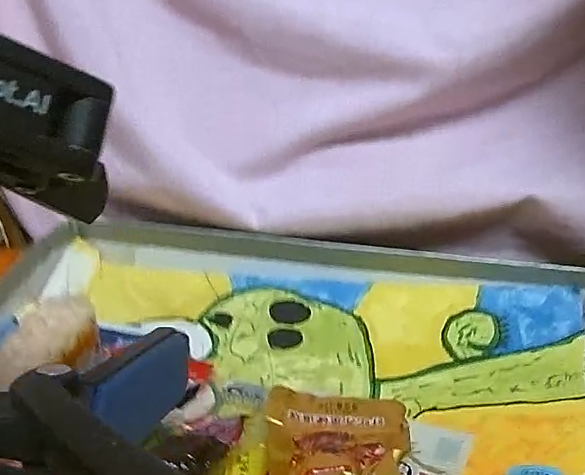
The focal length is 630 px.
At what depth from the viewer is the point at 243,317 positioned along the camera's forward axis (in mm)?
371

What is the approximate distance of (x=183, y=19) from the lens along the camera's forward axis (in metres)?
0.40

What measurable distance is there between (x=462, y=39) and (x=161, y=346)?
31.1 cm

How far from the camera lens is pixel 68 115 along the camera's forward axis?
12.1 centimetres

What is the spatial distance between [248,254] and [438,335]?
0.417 feet

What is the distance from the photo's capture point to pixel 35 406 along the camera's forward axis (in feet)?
0.27

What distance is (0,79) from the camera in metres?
0.11

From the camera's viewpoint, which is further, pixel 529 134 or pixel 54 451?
pixel 529 134

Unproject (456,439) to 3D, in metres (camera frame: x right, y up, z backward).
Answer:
(0.068, -0.088, -0.256)

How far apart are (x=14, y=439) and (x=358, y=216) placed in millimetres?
313

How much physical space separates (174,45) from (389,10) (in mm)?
141

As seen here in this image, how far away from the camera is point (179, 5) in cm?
39.3

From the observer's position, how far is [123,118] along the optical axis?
0.38 meters

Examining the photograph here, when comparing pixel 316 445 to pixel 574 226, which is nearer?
pixel 316 445

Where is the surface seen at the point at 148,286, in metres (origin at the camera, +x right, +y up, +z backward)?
(-0.091, -0.032, -0.393)

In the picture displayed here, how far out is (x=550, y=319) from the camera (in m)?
0.35

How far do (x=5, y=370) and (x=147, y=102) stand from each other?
199 millimetres

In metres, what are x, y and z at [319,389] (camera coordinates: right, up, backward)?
(0.013, -0.078, -0.320)

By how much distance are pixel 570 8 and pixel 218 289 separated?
0.29m

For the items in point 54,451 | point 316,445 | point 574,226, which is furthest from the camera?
point 574,226

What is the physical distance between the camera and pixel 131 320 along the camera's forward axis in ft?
1.20

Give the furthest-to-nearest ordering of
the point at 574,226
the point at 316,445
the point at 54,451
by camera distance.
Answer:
the point at 574,226 → the point at 316,445 → the point at 54,451
